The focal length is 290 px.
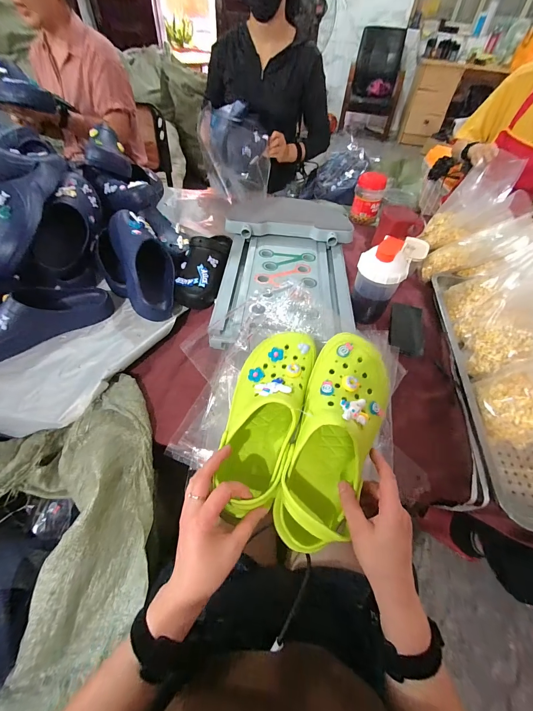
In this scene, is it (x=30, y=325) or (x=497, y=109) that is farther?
(x=497, y=109)

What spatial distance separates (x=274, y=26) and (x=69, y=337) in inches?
46.85

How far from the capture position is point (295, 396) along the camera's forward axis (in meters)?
0.413

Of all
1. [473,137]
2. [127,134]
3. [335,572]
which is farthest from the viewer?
[127,134]

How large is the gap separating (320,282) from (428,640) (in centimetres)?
61.8

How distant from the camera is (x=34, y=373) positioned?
580 millimetres

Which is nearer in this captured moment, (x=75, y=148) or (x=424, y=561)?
(x=424, y=561)

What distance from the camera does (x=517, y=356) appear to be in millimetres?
547

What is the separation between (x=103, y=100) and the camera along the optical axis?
1140 millimetres

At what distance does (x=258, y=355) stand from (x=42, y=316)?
457 mm

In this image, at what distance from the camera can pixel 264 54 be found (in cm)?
101.5

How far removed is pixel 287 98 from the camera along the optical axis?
1112 mm

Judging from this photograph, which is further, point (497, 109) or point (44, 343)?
point (497, 109)

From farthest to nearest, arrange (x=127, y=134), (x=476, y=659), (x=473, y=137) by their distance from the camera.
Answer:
(x=127, y=134), (x=473, y=137), (x=476, y=659)

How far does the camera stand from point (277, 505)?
38.2 cm

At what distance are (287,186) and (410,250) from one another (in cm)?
72.4

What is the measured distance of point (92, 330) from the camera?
2.166ft

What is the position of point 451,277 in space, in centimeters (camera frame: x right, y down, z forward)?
(49.7, -20.9, 77.9)

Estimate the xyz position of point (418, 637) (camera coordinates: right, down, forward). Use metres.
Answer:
(0.155, 0.287, 0.296)

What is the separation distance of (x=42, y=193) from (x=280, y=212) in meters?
0.571

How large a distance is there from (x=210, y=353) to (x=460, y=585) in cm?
116.5

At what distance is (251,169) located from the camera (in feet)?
3.387

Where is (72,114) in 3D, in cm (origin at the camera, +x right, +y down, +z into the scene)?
(-75.6, -93.7, 113.1)
